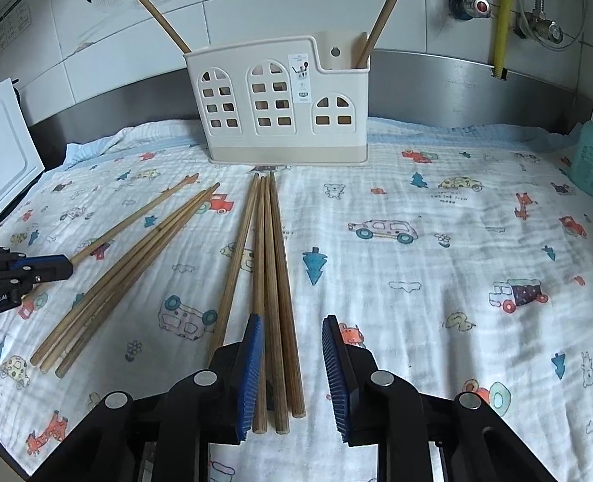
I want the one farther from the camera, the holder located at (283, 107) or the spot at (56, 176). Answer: The spot at (56, 176).
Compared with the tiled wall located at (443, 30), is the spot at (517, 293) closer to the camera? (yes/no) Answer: Yes.
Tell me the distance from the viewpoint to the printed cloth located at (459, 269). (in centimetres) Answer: Approx. 19 cm.
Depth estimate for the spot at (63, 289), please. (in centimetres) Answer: Approx. 21 cm.
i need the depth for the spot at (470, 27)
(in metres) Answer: Approx. 0.30 m.
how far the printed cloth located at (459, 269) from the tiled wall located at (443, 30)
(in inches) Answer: Approx. 15 in.
